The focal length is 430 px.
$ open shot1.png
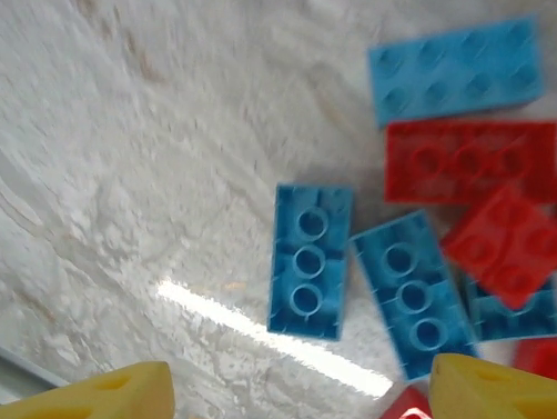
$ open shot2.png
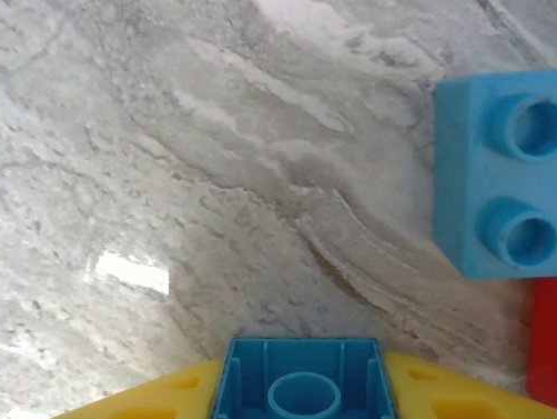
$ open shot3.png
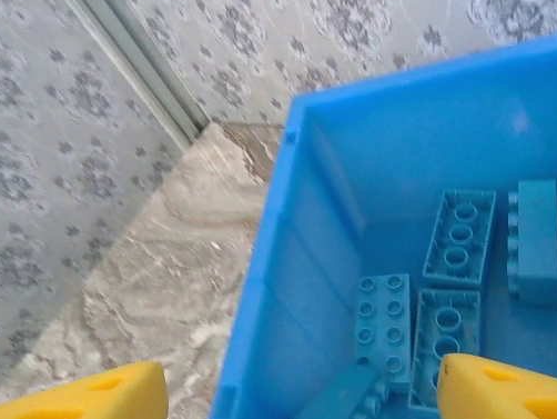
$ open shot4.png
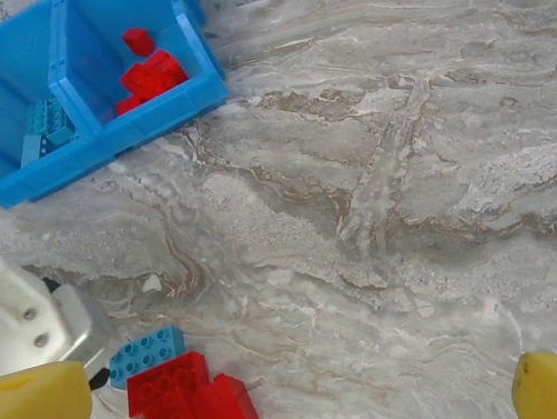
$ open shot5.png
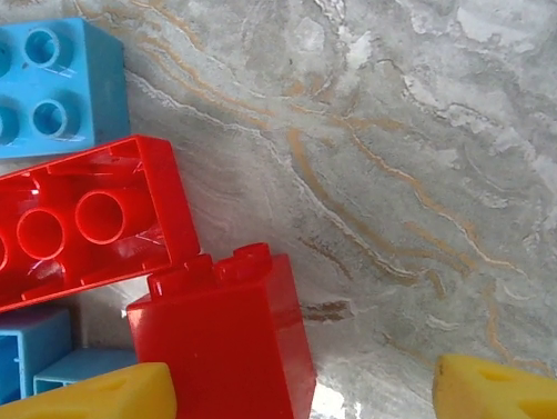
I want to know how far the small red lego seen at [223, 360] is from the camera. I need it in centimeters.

9.1

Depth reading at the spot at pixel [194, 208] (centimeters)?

12.3

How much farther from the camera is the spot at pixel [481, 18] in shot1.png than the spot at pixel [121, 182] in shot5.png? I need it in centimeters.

6.7

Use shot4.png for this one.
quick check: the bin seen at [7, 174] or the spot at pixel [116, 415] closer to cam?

spot at pixel [116, 415]

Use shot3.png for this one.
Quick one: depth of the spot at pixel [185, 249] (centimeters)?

38.4

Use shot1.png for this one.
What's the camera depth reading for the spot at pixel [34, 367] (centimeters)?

23.9

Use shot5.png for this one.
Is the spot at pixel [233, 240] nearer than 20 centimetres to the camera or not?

Yes.

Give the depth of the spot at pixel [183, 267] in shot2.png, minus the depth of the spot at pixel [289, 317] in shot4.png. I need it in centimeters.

-26.8

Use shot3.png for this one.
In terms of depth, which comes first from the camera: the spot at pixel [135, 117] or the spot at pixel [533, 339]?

spot at pixel [533, 339]

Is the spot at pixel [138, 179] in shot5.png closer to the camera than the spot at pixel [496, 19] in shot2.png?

No.

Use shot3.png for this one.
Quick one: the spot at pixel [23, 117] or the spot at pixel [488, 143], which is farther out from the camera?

spot at pixel [23, 117]

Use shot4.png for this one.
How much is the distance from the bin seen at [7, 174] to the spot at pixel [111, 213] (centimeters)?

15.6

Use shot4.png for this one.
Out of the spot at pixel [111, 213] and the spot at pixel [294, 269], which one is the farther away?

spot at pixel [111, 213]

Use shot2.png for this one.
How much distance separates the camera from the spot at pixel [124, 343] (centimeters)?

9.7

